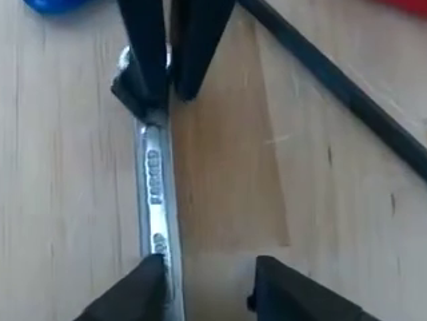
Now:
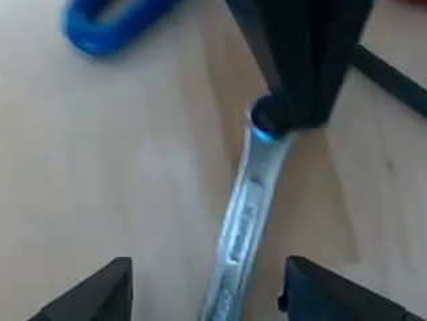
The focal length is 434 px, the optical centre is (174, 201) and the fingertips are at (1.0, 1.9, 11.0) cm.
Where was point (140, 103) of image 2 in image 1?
[85, 65]
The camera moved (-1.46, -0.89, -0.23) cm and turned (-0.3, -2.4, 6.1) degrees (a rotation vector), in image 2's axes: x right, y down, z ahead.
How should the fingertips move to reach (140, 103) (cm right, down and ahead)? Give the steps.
Match in image 1: (85, 65)
Lens distortion: small
With the camera's turn undone = (85, 65) rotated by (0.3, 2.4, -6.1) degrees = (90, 73)
Shift in x = 90 - 140 = -50 px
Pixels from centre = 90 - 174 = -84 px
Depth = (focal length * move right - pixels from centre * move ahead) / shift = (434 * (-1.46) - (-84) * (-0.23)) / (-50) = (-633.64 - 19.32) / (-50) = -652.96 / (-50) = 13.1 cm
Right of the camera = (x - centre x) * depth / focal length = (140 - 174) * 13.1 / 434 = -1.0 cm
Down from the camera = (y - centre y) * depth / focal length = (103 - 201) * 13.1 / 434 = -3.0 cm
From the fingertips = (right, down, depth) - fingertips = (-1.0, -3.0, 13.1) - (1.0, 1.9, 11.0) = (-2.0, -4.9, 2.1) cm
Between the fingers? no
